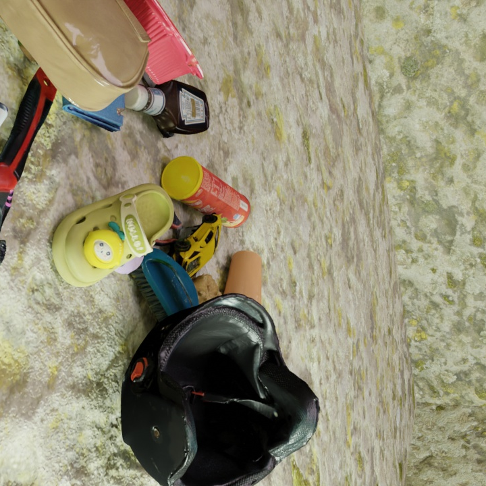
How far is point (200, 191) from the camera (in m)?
1.026
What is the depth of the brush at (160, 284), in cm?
90.8
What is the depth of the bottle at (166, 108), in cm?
94.9
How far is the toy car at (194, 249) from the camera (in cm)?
100.7
